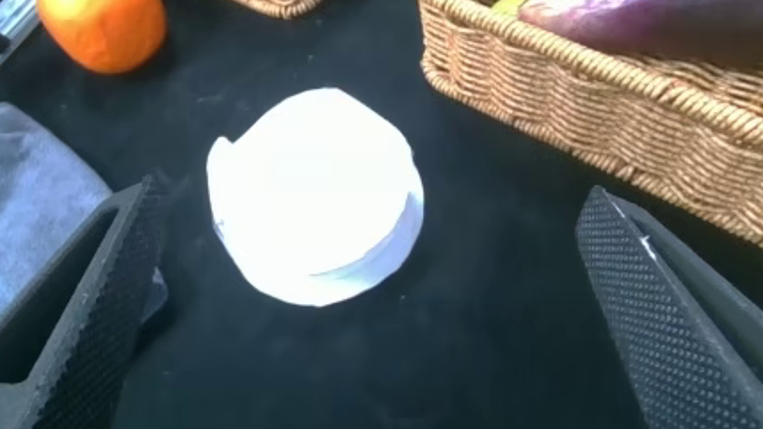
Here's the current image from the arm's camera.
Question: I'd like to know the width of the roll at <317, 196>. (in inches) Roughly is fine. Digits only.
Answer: 4

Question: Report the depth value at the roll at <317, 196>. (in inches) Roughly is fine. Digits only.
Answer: 11

